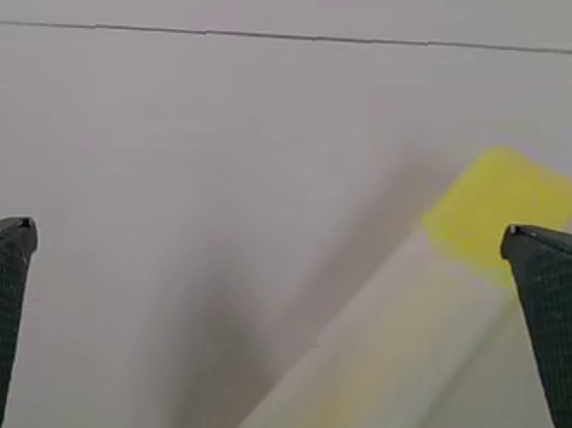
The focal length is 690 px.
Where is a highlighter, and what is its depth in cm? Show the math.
Position in the image: (380, 369)
Edge pixels: (334, 320), (436, 409)
Size in the image = √((436 - 334)² + (409 - 320)²) = 135 px
Real size ≈ 2.8 cm
Distance from the camera = focal length · real size / size in the image = 690 · 2.8 / 135 = 14.3 cm
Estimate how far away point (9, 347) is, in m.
0.089
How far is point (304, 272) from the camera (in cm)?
16.5
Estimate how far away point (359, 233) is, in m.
0.172
